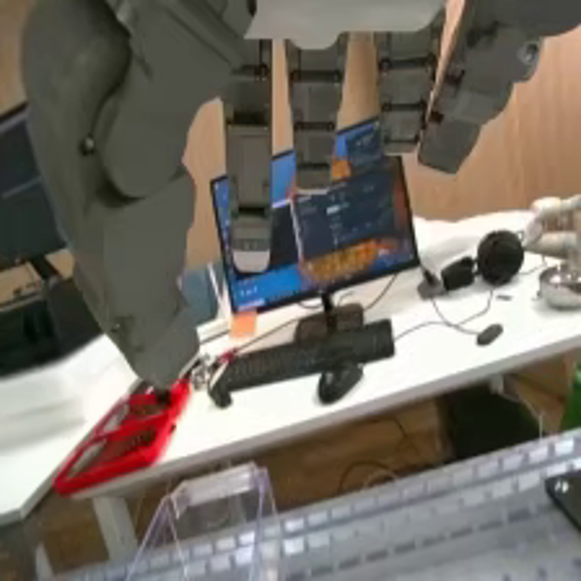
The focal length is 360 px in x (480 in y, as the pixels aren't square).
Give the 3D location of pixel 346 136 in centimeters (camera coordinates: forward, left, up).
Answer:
(96.2, -14.0, 31.2)

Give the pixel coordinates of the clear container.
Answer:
(219, 486)

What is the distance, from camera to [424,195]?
2.333 metres

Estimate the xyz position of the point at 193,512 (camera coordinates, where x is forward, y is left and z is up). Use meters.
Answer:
(0.350, 0.100, -0.166)

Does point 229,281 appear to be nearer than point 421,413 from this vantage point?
Yes

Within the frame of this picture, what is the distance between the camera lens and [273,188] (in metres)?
1.013

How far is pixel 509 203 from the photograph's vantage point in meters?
2.377

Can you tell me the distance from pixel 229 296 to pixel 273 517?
756 millimetres

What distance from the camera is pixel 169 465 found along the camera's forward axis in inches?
26.47

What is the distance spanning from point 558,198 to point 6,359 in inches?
119.14

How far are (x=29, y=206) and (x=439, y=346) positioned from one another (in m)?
1.162

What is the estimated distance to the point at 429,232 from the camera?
1.011 meters

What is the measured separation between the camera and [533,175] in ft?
7.799

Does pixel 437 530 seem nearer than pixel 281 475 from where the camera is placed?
Yes

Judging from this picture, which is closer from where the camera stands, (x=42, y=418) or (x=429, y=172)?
(x=42, y=418)

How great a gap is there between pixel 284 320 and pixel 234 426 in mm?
505

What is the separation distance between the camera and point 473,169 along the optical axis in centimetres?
232.9

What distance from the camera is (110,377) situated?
1.066 m
